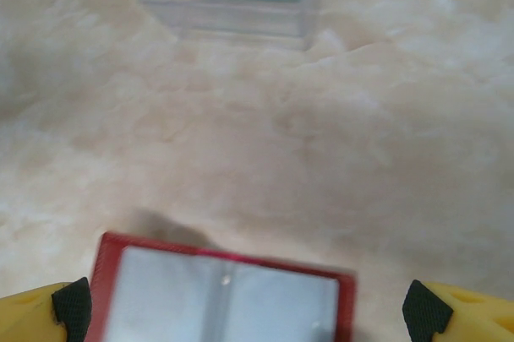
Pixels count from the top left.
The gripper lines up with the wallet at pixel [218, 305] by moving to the left.
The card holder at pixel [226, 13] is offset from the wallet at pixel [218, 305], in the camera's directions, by 0.2 cm right, 21.1 cm up and 6.7 cm forward.
